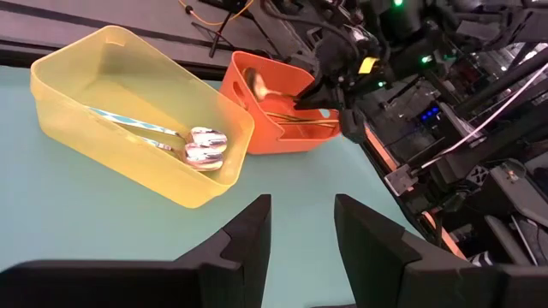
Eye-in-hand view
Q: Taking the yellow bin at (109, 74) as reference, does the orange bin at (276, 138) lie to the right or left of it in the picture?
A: right
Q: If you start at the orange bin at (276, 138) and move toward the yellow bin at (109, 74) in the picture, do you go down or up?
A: up
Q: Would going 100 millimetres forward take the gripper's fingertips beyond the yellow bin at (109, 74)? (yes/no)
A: no
